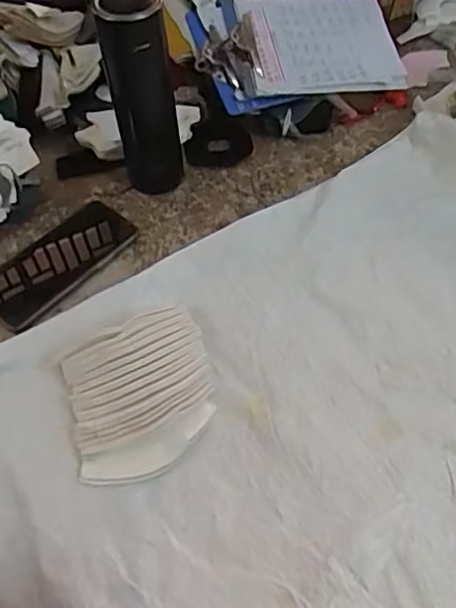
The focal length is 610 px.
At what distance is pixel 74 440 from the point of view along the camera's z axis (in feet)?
1.794

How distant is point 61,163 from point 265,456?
0.425 m

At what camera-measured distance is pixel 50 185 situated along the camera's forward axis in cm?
71.4

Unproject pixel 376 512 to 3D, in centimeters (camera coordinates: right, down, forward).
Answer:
(11.9, 16.5, 50.5)

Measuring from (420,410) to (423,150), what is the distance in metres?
0.317

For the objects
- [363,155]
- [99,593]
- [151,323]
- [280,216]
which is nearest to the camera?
[99,593]

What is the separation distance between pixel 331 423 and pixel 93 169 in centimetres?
41.1

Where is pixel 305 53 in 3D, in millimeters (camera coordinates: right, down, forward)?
(99, -324, 757)

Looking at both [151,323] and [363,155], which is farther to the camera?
[363,155]

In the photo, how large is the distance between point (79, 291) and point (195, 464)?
0.219 m

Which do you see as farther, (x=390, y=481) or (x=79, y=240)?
(x=79, y=240)

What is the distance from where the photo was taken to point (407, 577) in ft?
1.570

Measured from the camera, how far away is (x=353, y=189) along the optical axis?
67.7cm

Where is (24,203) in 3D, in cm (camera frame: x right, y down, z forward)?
(-22.0, -11.1, 67.7)

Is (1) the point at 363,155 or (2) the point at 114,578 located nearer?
(2) the point at 114,578

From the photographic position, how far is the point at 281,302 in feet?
1.993

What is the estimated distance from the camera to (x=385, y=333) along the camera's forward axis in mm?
591

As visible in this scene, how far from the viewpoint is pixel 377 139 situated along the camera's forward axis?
755 mm

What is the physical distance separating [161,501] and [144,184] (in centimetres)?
35.6

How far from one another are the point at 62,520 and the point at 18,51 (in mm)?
557

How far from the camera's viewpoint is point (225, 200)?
704 millimetres

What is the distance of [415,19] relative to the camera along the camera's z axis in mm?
858

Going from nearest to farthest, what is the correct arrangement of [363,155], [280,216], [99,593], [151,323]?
[99,593], [151,323], [280,216], [363,155]
